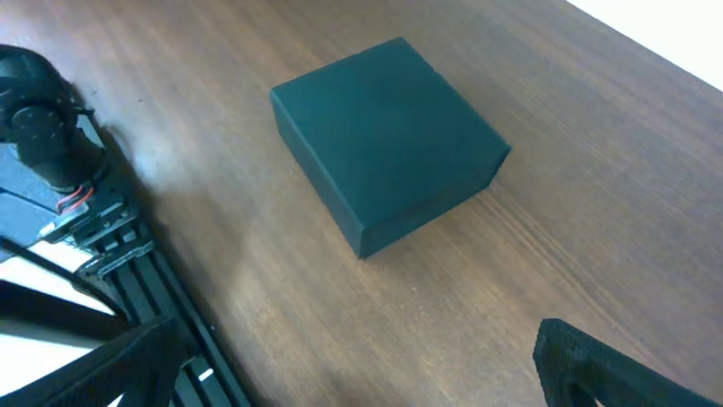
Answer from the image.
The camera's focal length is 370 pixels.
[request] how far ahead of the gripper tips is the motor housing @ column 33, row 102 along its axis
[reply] Roughly 9.9 in.
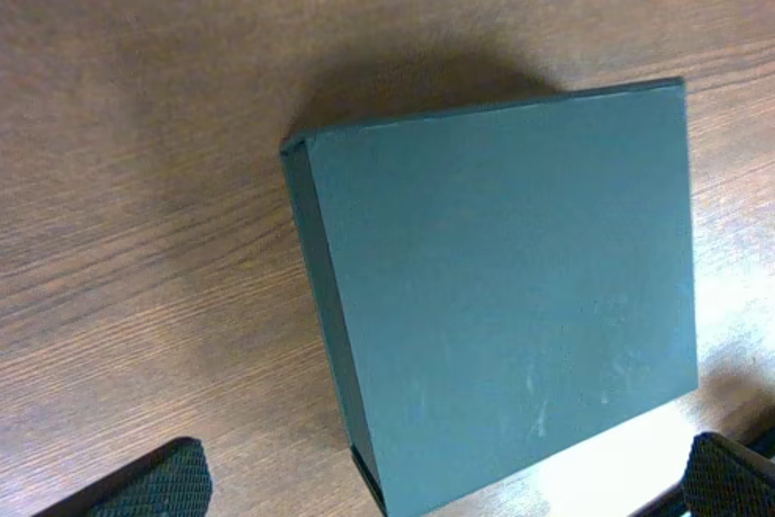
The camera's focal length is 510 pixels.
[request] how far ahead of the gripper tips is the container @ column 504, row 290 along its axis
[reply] Roughly 5.6 in.
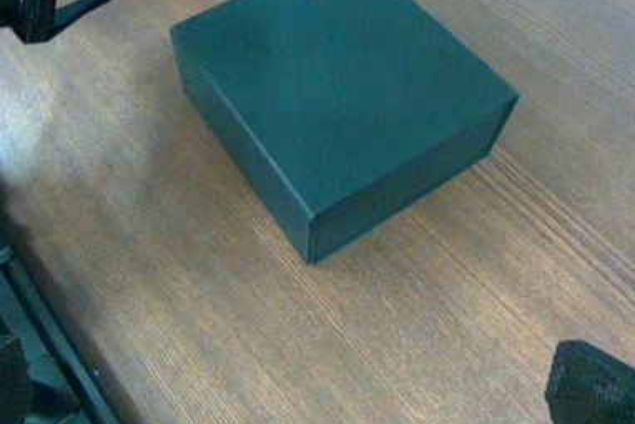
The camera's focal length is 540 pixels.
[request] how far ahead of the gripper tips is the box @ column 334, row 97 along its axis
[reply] Roughly 12.0 in.
